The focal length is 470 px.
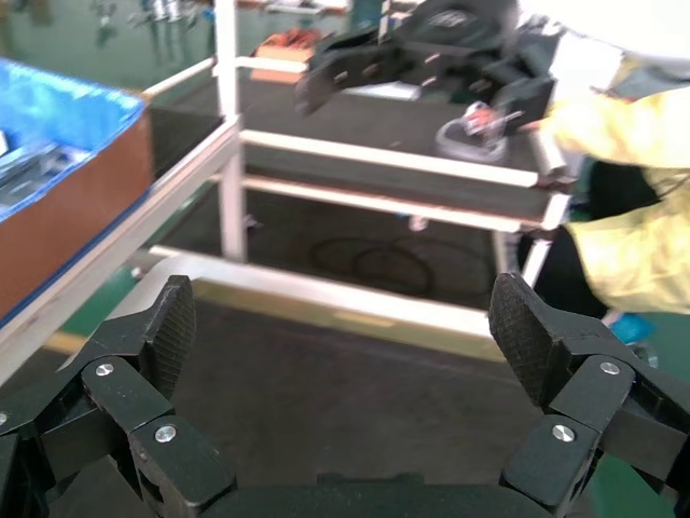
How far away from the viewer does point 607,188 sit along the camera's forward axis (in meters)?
1.503

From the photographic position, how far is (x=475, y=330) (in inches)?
25.64

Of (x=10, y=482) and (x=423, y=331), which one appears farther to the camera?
(x=423, y=331)

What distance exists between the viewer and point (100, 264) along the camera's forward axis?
0.379 m

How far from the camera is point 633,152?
1.089 metres

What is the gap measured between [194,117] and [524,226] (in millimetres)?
717

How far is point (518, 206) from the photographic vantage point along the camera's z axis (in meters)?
1.045

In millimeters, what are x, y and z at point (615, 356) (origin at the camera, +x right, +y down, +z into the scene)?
(62, 23, 112)

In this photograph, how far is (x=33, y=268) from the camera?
11.49 inches

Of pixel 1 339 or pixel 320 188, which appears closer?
pixel 1 339

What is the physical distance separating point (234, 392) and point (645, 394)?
1.549 ft

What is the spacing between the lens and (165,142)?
0.609 meters

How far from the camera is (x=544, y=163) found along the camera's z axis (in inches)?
43.29

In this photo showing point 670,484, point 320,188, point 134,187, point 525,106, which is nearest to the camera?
point 670,484

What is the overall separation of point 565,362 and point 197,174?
54.1cm

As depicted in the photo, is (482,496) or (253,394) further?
(253,394)

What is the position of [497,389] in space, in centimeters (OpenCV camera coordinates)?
(18.2, 15.6, 57.3)

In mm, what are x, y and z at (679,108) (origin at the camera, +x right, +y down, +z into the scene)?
(695, -313, 1020)

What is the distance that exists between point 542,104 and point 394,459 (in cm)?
36.3

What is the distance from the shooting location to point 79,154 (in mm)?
441

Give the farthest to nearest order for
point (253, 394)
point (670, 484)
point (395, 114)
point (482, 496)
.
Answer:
point (395, 114) → point (253, 394) → point (670, 484) → point (482, 496)

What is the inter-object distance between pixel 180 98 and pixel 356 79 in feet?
4.069

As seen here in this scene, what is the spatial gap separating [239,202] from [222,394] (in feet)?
1.171
